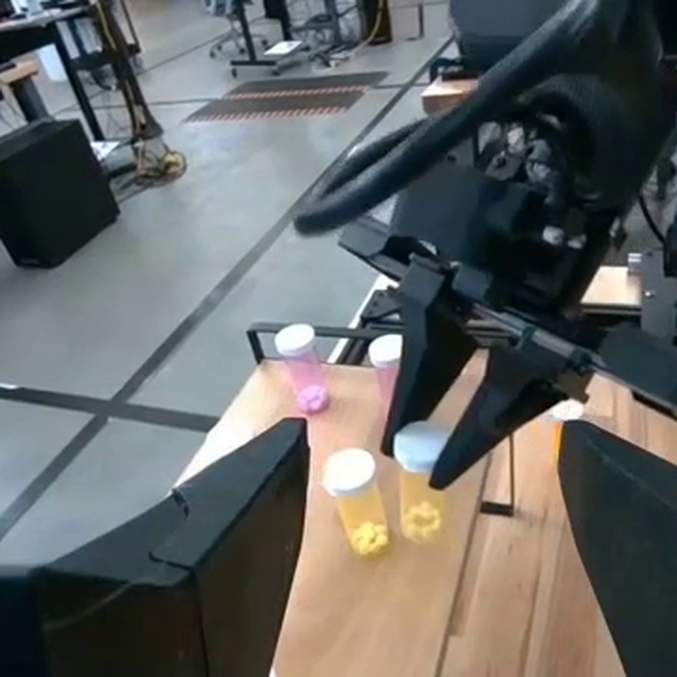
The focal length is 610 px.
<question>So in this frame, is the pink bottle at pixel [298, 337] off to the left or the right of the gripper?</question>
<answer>left</answer>
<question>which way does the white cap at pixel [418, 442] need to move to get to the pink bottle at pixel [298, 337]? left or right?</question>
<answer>left</answer>
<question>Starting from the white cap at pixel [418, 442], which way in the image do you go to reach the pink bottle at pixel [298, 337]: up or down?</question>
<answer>up</answer>
